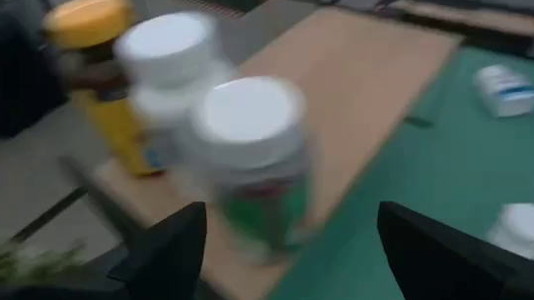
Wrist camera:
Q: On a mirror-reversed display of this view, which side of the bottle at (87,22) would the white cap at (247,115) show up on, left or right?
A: Left.
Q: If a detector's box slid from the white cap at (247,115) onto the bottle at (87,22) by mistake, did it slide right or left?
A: Left.
